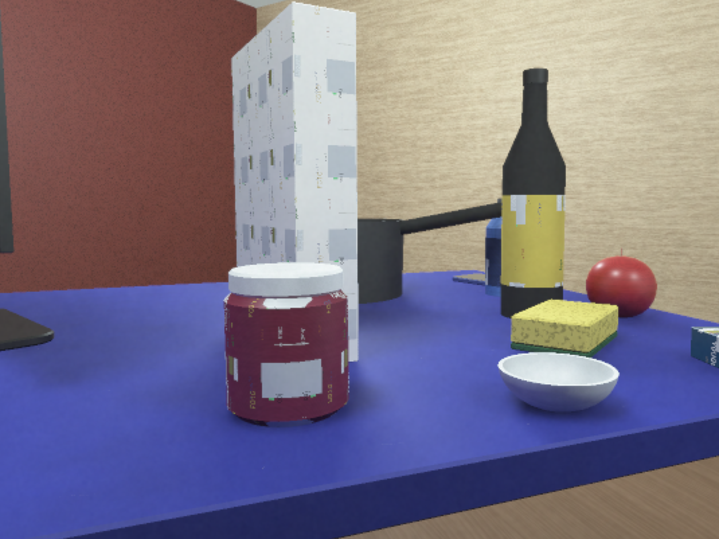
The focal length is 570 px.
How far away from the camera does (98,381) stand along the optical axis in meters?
0.473

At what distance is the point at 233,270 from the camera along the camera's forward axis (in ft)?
1.249

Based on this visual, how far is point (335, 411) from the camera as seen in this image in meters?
0.382

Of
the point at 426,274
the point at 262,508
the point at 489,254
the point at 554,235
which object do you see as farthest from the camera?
the point at 426,274

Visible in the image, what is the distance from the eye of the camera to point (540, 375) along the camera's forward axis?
430 mm

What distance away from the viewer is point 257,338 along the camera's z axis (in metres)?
0.359

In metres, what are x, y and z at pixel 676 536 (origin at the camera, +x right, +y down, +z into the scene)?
(0.802, 0.675, 1.428)

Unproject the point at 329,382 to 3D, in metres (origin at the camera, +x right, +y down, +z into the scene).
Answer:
(-0.018, 0.072, 0.373)

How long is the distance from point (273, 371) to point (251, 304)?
0.143 ft

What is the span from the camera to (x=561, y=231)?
674mm

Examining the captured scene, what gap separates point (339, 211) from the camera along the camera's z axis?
49.3 centimetres

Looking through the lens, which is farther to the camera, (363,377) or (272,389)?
(363,377)

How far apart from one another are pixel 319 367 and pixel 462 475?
0.357 feet

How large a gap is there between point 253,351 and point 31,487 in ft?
0.424

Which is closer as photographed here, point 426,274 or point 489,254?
point 489,254

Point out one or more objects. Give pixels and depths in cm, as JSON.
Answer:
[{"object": "bowl", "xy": [558, 374], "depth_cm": 42.8}, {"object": "jar", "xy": [286, 343], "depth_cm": 35.7}, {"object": "bottle", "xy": [532, 206], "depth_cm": 66.2}, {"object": "sponge", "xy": [565, 328], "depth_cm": 51.4}]

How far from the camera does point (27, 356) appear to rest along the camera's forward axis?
1.808ft

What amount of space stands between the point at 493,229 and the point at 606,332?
32.3 cm
